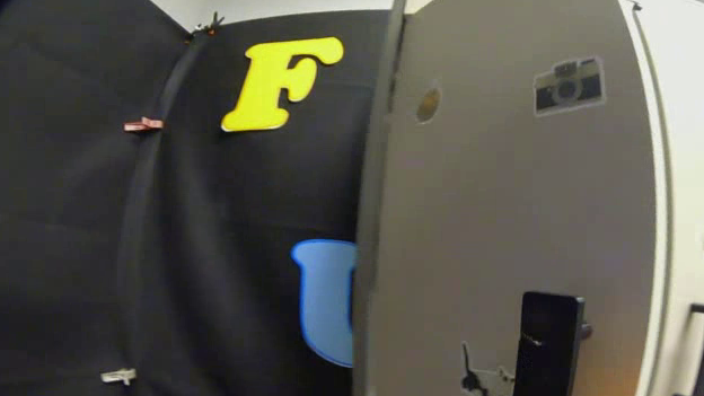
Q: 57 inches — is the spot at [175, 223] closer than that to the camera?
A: Yes
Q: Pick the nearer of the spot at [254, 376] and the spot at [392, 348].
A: It looks like the spot at [392, 348] is nearer.
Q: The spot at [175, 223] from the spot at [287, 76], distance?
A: My estimate is 20.6 inches.
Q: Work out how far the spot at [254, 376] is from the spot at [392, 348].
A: Straight line: 24.3 inches.
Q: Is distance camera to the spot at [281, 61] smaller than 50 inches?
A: Yes
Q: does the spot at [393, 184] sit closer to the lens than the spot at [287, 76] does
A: Yes
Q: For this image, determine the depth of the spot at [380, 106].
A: About 15.6 inches.
